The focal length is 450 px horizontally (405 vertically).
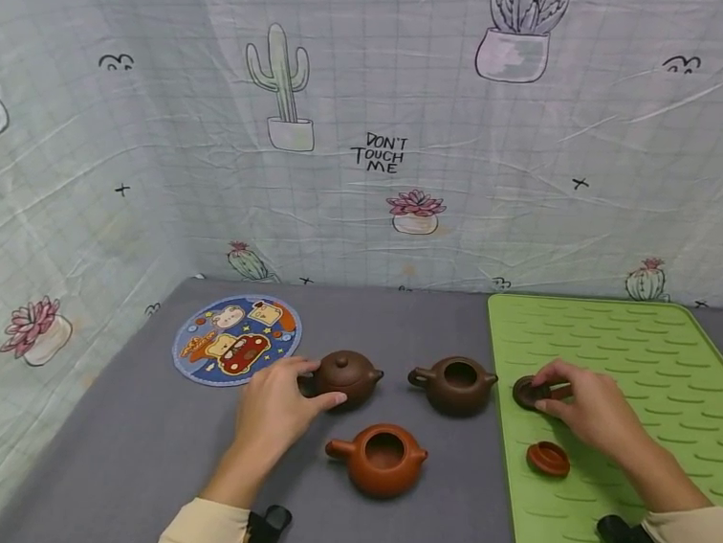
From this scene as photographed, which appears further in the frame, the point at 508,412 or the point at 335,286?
the point at 335,286

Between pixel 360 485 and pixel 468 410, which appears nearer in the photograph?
pixel 360 485

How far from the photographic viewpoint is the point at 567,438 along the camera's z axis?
511 millimetres

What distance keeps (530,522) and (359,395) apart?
23.1 centimetres

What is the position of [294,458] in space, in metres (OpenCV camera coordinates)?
(-0.074, 0.231, 0.512)

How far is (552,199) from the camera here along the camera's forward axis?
0.600 meters

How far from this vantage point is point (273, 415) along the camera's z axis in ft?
1.458

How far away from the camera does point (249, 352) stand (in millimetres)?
644

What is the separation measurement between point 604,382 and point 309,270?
1.533 feet

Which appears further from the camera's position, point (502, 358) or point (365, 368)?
point (502, 358)

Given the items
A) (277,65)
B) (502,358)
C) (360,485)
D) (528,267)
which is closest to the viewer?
(360,485)

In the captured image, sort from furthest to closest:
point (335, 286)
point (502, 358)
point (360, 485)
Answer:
point (335, 286)
point (502, 358)
point (360, 485)

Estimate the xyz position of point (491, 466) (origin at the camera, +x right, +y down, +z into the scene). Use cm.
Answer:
(14.6, 24.0, 49.8)

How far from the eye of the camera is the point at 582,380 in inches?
18.50

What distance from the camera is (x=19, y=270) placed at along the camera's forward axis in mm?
480

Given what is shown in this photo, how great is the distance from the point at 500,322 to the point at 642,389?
0.201 metres

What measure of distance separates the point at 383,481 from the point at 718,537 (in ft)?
0.920

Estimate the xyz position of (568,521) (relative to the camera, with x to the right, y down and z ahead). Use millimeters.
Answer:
(208, 278, 446)

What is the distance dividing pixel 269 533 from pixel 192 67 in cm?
55.8

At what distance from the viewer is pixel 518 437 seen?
51.5 centimetres

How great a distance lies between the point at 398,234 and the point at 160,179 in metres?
0.350

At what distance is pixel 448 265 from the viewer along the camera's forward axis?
27.92 inches

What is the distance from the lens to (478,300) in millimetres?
747
